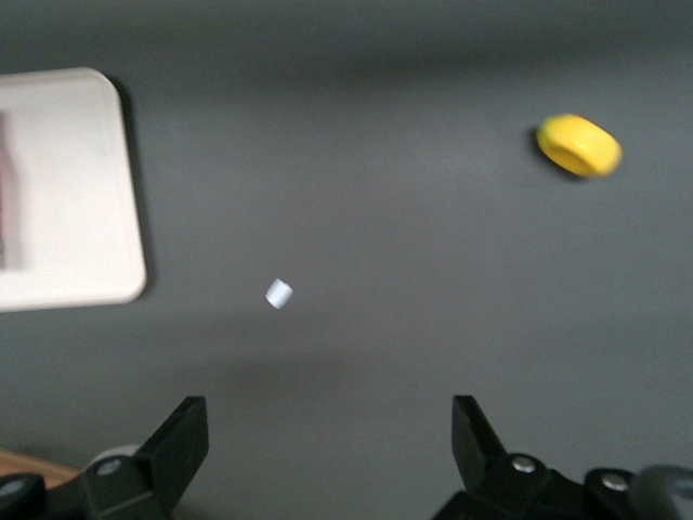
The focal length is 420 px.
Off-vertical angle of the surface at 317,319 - 90 degrees
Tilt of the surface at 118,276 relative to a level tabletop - 1 degree
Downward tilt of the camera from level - 83 degrees
